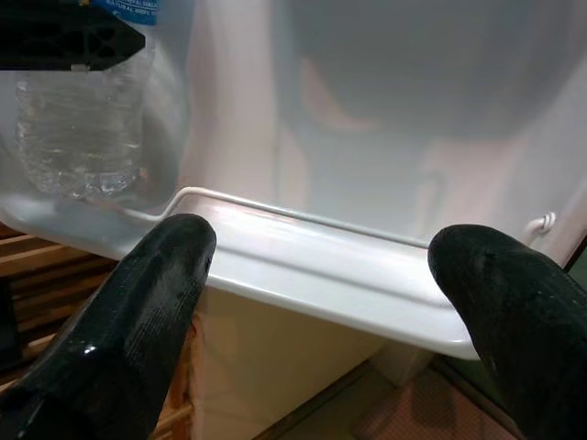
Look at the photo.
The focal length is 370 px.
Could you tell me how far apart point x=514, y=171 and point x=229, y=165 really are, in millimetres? 168 mm
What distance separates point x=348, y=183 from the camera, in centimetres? 23.5 cm
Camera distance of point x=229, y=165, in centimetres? 24.6 cm
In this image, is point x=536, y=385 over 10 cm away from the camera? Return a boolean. false
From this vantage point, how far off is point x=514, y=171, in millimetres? 198 mm
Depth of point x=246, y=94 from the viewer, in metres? 0.226 m
